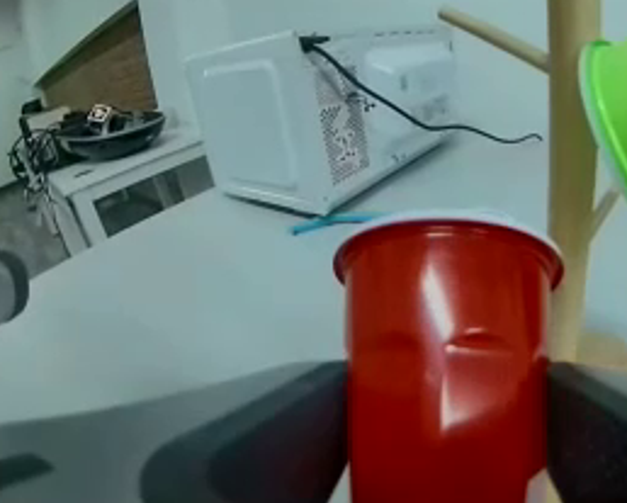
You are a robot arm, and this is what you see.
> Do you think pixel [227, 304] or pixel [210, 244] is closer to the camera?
Pixel [227, 304].
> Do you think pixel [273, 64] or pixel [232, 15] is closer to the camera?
Pixel [273, 64].
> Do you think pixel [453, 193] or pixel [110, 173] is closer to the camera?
Pixel [453, 193].
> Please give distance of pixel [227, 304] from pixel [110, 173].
97.4 centimetres.
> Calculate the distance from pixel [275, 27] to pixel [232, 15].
29.1 centimetres.
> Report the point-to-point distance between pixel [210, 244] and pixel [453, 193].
36.6 centimetres.
